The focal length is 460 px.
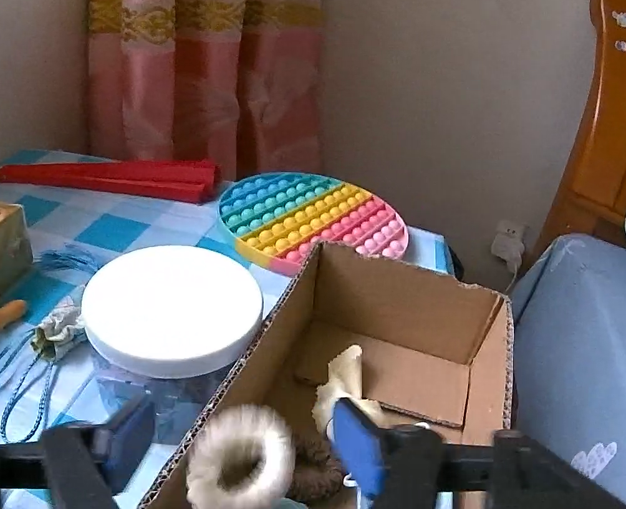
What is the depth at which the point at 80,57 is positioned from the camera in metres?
0.629

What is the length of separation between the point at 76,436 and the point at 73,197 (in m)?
0.449

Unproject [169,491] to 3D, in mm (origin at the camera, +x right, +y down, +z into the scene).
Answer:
(-54, 92, 158)

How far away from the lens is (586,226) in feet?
3.072

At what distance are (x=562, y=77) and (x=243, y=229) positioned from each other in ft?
3.136

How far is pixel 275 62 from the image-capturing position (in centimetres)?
84.0

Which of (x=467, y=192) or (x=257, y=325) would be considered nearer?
(x=257, y=325)

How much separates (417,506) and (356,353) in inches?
8.96

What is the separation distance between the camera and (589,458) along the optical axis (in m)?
0.551

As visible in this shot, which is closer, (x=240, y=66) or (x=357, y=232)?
(x=357, y=232)

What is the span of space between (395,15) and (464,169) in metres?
0.417

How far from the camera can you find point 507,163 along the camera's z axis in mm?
1101

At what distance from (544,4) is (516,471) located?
1166 millimetres

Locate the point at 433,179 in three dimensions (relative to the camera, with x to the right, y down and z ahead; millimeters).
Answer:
(314, -197, 1173)

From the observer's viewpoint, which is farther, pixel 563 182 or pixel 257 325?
pixel 563 182

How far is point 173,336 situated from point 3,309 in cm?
16.8

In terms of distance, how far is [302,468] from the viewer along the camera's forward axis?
230 millimetres

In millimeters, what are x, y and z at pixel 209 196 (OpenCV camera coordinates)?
(-111, -64, 495)

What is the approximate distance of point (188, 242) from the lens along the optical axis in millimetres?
419

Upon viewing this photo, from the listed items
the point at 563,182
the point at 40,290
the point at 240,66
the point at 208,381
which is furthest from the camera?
the point at 563,182

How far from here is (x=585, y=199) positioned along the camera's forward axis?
2.991 ft

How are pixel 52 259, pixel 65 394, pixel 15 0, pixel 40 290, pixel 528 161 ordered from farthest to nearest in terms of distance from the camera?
pixel 528 161, pixel 15 0, pixel 52 259, pixel 40 290, pixel 65 394

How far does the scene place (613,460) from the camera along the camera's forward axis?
0.493m
